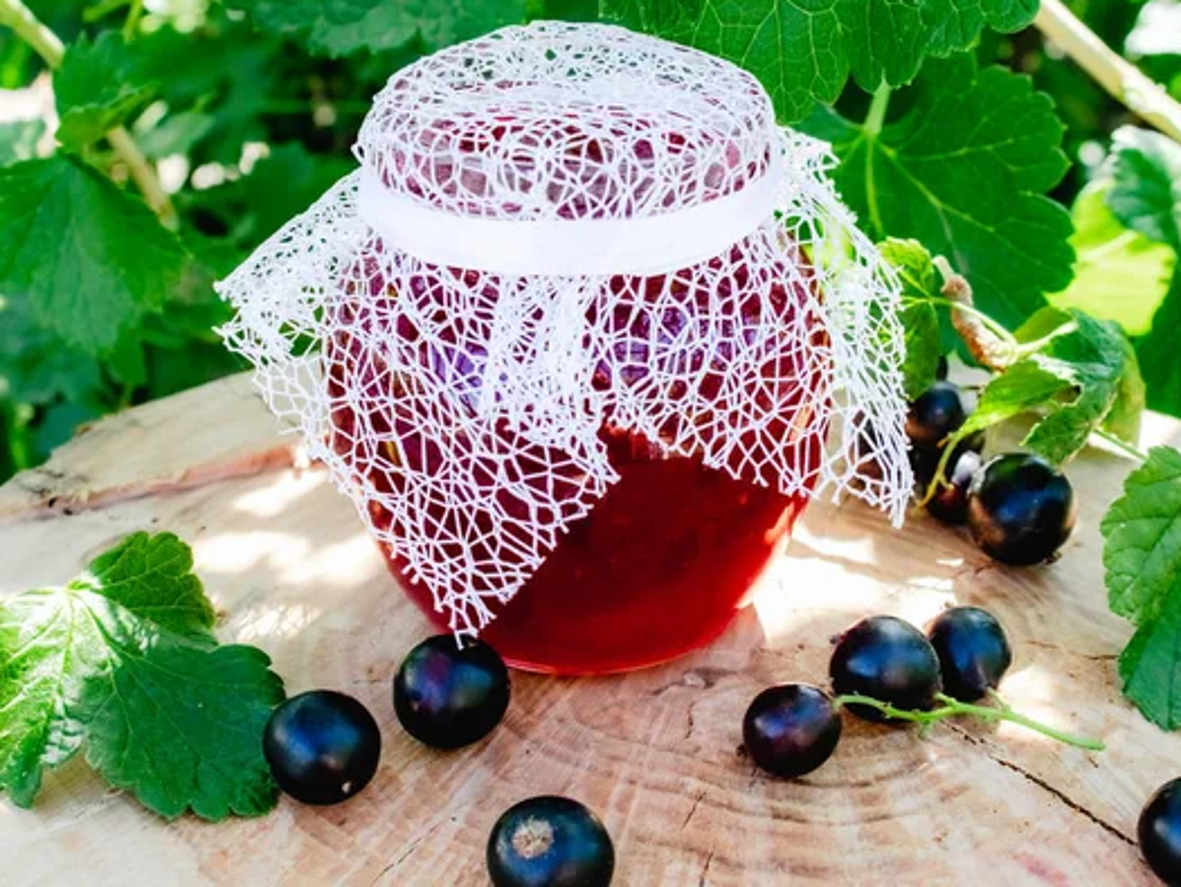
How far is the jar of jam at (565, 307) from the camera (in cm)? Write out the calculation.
Endpoints: (401, 68), (756, 588)
Actual size ≈ 8.5 cm
Size in pixels = √((756 − 401)² + (588 − 68)²) = 630 px
Focal length ≈ 2160 px
Depth = focal length × actual size / size in pixels = 2160 × 8.5 / 630 = 29.1 cm
